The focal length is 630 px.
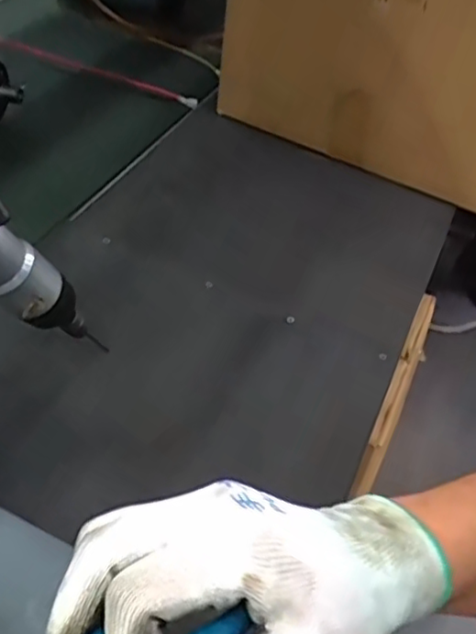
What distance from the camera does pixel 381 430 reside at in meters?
0.986

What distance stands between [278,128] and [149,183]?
0.788 ft

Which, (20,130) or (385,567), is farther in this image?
(20,130)

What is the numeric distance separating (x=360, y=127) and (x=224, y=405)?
359 mm

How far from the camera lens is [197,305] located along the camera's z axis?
23.09 inches

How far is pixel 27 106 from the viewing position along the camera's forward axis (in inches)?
31.03

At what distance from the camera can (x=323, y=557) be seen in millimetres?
252

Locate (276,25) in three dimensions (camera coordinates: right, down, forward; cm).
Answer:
(4.3, -32.8, 69.2)

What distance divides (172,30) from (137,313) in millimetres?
647

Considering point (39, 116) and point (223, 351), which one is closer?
point (223, 351)

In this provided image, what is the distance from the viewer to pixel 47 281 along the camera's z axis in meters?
0.416

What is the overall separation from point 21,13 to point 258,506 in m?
1.138

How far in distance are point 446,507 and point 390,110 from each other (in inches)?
17.42

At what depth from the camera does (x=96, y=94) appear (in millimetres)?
829

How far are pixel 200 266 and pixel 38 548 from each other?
0.315m

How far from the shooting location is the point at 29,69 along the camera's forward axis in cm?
80.3

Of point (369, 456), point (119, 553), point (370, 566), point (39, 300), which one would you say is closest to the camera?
point (119, 553)

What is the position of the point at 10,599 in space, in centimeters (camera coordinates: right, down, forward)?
(-11.7, 14.5, 32.9)

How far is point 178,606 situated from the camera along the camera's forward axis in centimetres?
21.3

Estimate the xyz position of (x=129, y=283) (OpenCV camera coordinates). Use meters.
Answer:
(-0.103, -0.032, 0.595)

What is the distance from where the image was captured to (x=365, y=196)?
0.788 meters

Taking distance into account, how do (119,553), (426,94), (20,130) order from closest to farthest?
(119,553) < (426,94) < (20,130)

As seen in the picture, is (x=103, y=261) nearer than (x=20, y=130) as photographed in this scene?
Yes
